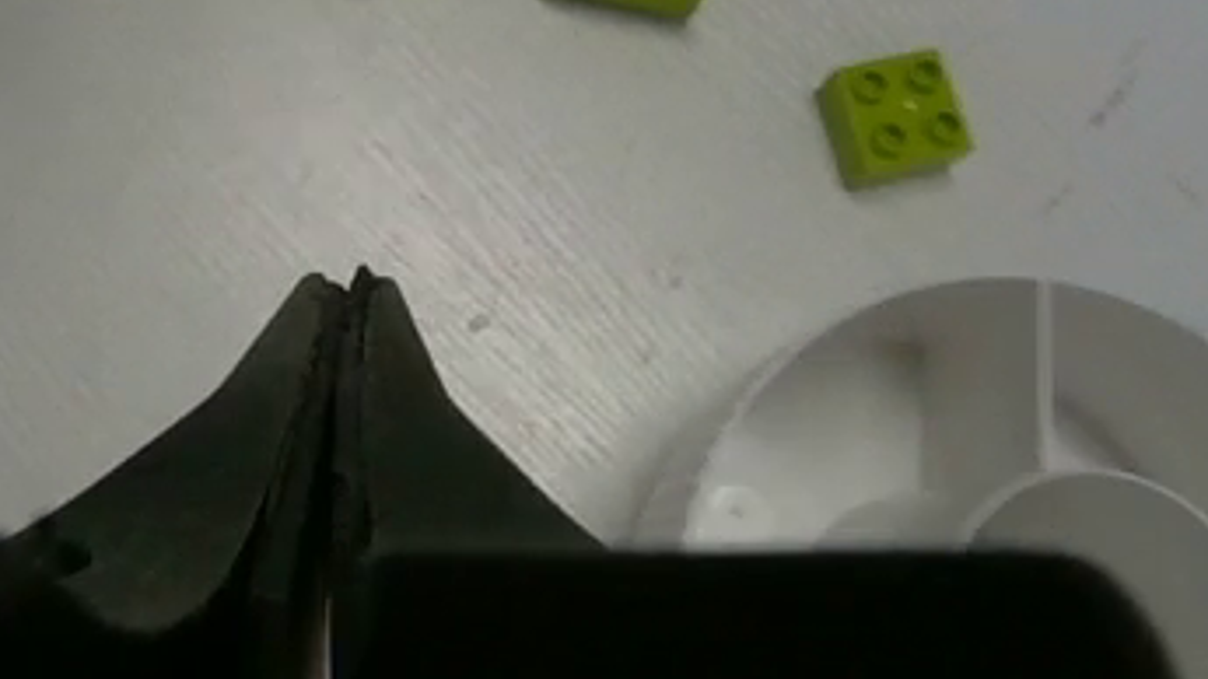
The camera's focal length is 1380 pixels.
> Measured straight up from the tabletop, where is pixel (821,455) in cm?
Approx. 3.4cm
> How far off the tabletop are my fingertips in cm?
Approx. 22.8cm
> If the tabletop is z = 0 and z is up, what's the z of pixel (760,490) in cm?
Approx. 3.5cm
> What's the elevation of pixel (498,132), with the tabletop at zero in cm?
Approx. 0.0cm
